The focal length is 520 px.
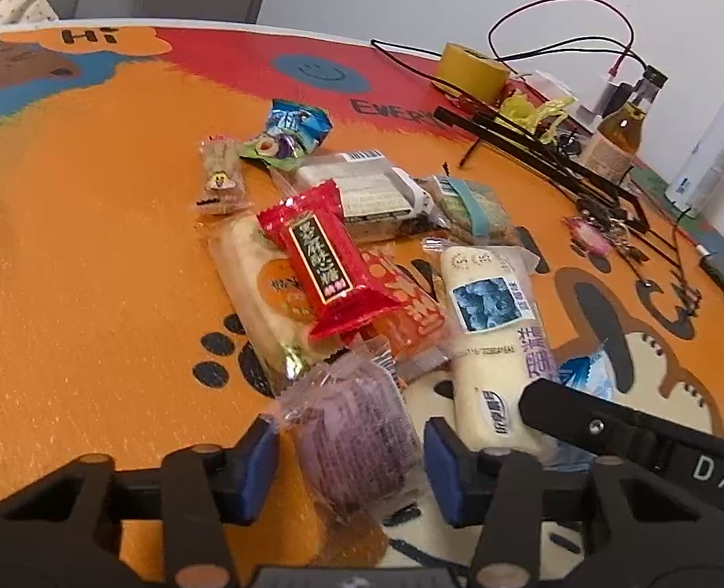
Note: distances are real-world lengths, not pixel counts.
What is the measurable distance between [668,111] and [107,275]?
2.826ft

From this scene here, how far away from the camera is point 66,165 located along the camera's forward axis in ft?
0.789

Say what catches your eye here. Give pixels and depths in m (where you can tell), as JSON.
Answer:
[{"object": "purple snack", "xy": [352, 432], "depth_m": 0.147}, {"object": "white bottle", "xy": [717, 142], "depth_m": 0.554}, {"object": "orange cartoon mat", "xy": [35, 273], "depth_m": 0.185}, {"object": "yellow tape roll", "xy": [472, 67], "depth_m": 0.519}, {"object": "black wire rack", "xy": [552, 156]}, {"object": "red packet", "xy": [324, 259], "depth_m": 0.186}]

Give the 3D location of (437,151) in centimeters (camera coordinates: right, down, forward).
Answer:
(6.2, -11.7, 40.8)

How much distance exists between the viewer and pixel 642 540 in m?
0.061

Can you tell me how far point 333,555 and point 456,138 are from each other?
1.264 feet

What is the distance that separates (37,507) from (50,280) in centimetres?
14.0

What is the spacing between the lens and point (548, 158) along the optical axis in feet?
1.595

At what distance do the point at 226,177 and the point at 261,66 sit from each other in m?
0.234

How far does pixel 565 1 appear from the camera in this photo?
0.824 meters

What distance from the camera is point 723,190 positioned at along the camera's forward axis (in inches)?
25.79

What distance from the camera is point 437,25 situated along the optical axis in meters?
1.107

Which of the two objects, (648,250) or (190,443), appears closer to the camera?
(190,443)

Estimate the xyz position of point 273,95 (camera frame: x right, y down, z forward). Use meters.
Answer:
(-0.070, -0.159, 0.385)

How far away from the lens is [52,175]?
23.1cm

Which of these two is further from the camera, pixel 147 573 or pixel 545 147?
pixel 545 147

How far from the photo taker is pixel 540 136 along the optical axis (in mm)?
493

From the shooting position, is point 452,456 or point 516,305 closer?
point 452,456
